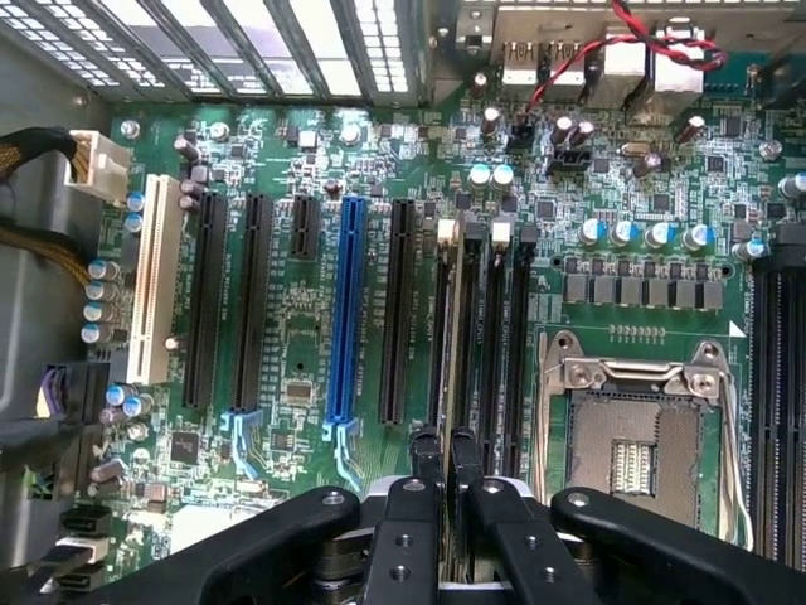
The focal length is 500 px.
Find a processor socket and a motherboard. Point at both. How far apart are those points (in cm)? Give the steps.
Processor socket: at (630, 441), depth ~ 19.1 cm
Motherboard: at (290, 340), depth ~ 20.8 cm
Difference across the image ~ 14.1 cm
Depth difference = 20.8 - 19.1 = 1.7 cm
Distance = sqrt(difference across the image**2 + depth difference**2) = sqrt(14.1**2 + 1.7**2) = 14.2 cm
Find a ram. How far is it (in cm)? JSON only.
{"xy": [445, 328], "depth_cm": 19.9}
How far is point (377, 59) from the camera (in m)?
0.175
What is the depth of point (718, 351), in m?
0.192
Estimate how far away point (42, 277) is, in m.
0.198
